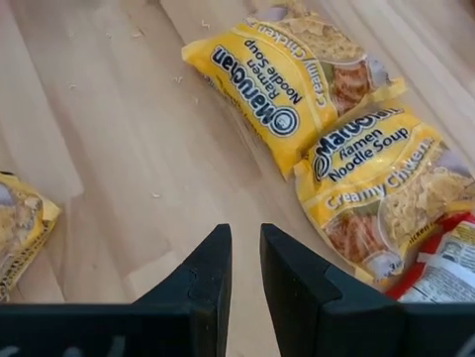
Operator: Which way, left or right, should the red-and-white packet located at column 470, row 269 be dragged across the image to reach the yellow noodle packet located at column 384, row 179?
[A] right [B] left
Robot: B
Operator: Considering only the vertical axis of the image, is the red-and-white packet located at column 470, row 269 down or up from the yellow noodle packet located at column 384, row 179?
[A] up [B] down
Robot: B
